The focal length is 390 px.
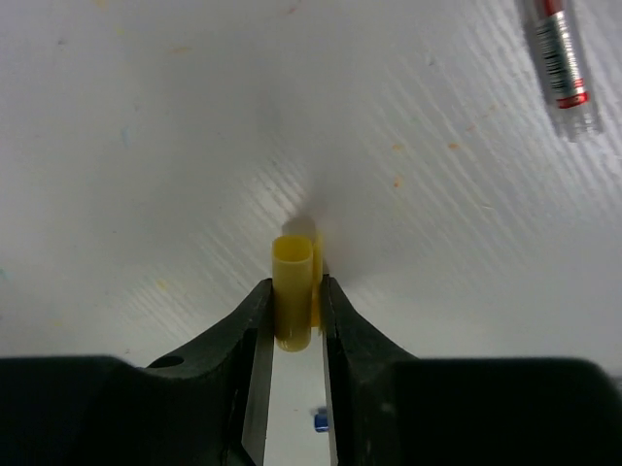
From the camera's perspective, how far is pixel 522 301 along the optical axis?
0.465 ft

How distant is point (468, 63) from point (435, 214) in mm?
48

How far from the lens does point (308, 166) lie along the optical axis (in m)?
0.135

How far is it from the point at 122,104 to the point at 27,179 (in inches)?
2.44

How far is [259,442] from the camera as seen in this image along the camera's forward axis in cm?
11.2

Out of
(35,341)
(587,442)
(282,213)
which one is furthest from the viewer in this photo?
(35,341)

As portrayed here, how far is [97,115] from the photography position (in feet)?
0.466

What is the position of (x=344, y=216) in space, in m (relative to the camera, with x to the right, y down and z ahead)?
(0.012, -0.007, 0.141)

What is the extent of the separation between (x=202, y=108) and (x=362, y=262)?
0.264 feet

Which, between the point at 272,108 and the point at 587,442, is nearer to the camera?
the point at 587,442

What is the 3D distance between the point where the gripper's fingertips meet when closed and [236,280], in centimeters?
3.1

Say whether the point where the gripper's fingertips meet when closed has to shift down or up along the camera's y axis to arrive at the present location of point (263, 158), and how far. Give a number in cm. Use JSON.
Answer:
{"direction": "up", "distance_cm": 4.7}

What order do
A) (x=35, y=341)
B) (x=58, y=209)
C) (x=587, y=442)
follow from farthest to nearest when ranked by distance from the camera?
(x=35, y=341), (x=58, y=209), (x=587, y=442)

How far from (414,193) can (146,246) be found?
0.113 m

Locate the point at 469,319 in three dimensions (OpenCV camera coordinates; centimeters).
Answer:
(6.1, 3.3, 14.9)

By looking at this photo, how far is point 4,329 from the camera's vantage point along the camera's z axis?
21.0cm

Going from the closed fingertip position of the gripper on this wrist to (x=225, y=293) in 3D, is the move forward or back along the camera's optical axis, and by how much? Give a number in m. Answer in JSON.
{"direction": "forward", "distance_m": 0.018}

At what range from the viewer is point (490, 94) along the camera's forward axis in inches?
4.49

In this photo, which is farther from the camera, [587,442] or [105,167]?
[105,167]

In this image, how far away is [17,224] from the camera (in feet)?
0.570

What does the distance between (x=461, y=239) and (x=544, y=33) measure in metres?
0.066

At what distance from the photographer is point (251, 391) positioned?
0.097m

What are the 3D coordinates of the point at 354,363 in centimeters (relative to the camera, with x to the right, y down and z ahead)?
(0.7, 2.2, 6.7)

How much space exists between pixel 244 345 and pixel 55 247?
0.438 feet

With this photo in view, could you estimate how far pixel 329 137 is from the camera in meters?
0.129

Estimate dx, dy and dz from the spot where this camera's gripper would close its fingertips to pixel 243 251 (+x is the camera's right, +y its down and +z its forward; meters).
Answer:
(-0.023, -0.013, 0.007)
